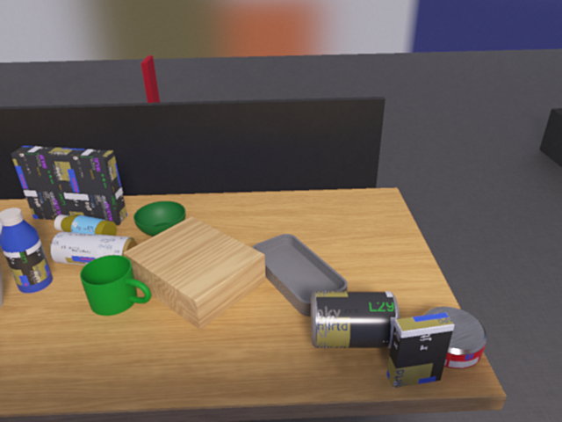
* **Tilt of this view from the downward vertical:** 59°
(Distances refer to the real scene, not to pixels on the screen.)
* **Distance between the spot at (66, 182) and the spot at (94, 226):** 112mm
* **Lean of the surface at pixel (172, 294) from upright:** 0°
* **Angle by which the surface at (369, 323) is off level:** 54°
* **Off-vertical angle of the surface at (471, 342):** 89°
